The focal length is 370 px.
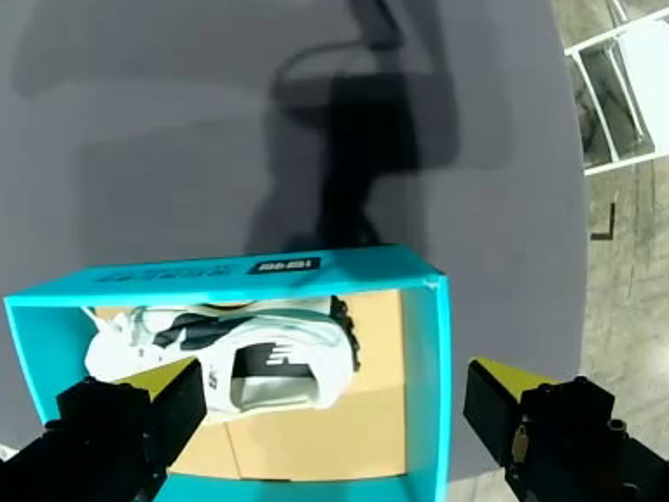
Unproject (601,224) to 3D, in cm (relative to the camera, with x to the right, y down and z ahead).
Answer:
(104.4, -8.2, 116.8)

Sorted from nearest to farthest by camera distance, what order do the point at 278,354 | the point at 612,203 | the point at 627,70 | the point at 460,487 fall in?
1. the point at 278,354
2. the point at 627,70
3. the point at 612,203
4. the point at 460,487

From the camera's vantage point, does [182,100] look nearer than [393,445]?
Yes

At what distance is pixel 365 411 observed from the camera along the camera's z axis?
1.280 ft

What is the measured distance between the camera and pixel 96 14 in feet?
1.07

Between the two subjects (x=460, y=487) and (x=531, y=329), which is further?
(x=460, y=487)

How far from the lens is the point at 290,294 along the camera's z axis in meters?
0.23

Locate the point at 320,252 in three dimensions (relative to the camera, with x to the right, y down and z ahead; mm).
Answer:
(-13, 2, 351)

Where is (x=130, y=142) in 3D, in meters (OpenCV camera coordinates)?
(-0.226, -0.116, 0.351)

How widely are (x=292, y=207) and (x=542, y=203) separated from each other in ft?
0.90

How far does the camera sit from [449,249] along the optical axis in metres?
0.37

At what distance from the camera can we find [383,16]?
334 millimetres

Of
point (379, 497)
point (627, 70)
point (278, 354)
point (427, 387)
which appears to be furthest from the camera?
point (627, 70)

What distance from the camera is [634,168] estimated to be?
1138mm

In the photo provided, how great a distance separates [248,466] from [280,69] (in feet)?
1.52

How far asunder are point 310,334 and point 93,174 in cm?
30.6

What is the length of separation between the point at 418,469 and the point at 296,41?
0.47 metres

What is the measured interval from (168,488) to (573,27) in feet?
5.96

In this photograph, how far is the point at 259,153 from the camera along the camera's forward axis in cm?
35.4

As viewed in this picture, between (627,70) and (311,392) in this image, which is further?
(627,70)

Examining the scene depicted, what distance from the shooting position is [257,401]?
0.30 metres

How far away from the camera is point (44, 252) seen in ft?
1.21

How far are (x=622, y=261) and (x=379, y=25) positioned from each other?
145.8 cm
